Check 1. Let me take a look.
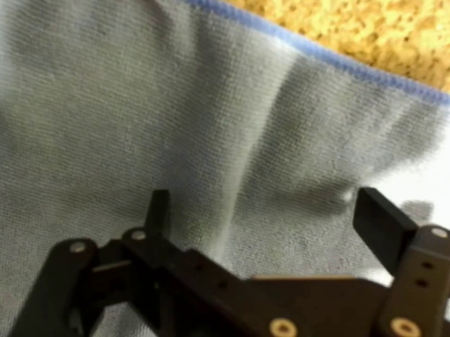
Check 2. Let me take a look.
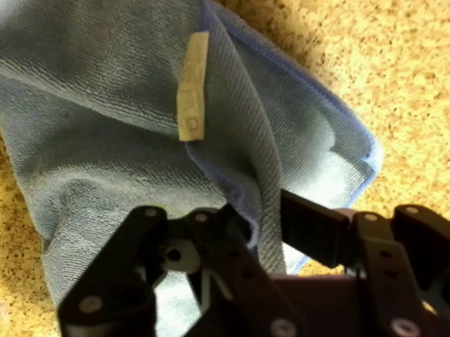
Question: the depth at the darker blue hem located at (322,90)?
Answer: 23.6 cm.

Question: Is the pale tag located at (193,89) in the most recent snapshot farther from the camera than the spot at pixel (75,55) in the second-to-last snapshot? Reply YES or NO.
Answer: YES.

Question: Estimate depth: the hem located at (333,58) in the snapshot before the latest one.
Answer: 14.3 cm.

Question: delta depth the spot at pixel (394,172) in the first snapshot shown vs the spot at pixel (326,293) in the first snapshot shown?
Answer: 7.5 cm.

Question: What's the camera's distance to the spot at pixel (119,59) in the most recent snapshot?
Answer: 19.0 cm.

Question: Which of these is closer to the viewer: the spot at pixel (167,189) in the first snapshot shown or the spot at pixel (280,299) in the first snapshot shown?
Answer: The spot at pixel (280,299) in the first snapshot shown.

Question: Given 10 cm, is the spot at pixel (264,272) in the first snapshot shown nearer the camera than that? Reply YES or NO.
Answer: NO.

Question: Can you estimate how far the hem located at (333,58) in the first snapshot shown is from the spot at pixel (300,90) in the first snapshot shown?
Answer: 1.8 cm.

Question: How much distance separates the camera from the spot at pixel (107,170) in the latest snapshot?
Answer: 20.3 cm.

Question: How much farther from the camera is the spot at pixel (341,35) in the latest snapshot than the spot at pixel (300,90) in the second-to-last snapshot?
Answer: 9.4 cm.

